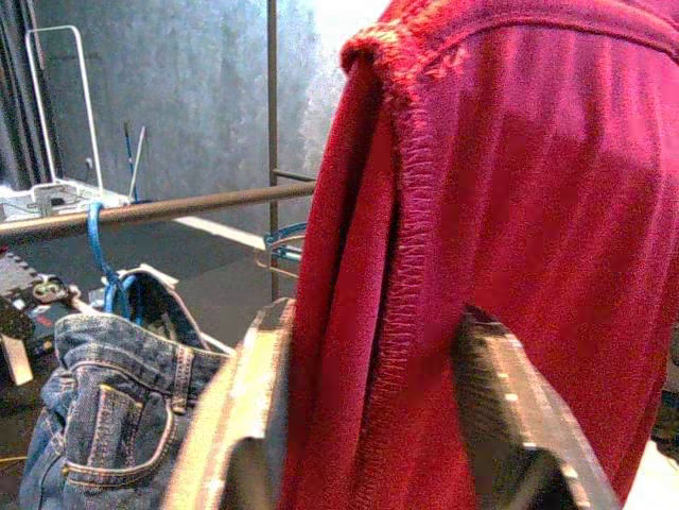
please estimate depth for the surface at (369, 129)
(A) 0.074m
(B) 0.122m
A
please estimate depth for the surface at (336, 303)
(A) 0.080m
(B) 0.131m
A
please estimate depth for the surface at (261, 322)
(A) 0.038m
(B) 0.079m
B
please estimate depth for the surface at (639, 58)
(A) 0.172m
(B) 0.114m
B
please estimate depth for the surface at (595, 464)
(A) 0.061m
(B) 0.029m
A
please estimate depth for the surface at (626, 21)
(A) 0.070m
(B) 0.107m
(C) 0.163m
B
